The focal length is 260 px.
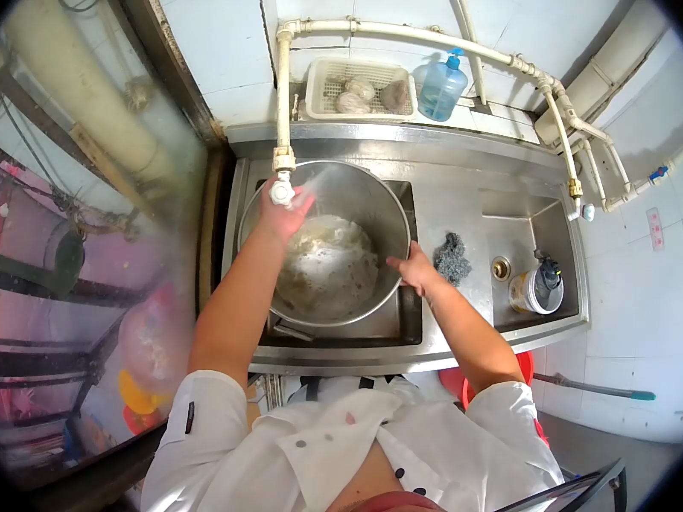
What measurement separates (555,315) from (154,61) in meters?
1.75

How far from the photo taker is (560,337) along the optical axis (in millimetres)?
735

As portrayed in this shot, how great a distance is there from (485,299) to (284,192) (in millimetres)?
684

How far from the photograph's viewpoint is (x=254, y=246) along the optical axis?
0.42m

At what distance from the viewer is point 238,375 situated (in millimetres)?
335

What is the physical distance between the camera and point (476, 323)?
1.312 feet

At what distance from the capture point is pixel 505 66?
595mm

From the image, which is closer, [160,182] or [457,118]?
[160,182]

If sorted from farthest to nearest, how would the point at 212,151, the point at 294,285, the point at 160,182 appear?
the point at 294,285 > the point at 212,151 > the point at 160,182

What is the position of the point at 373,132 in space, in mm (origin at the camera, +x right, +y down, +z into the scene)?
(94, -363, 706)

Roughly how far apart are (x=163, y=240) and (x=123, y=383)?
3.461ft

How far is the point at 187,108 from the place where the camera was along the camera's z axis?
516 mm

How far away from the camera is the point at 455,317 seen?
428 millimetres

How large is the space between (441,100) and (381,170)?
1.020 ft

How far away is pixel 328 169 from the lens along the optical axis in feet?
2.13

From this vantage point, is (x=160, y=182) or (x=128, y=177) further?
(x=160, y=182)

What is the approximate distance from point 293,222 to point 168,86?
1.533ft

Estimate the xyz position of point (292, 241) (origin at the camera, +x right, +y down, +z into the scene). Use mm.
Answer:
(-180, -54, 951)

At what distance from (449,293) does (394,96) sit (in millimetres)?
606

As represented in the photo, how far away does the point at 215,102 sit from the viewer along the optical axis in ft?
1.85

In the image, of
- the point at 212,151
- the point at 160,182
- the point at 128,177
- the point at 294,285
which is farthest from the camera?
the point at 294,285

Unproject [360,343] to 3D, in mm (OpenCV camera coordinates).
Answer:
(61, 275, 793)

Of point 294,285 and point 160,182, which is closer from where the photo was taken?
point 160,182
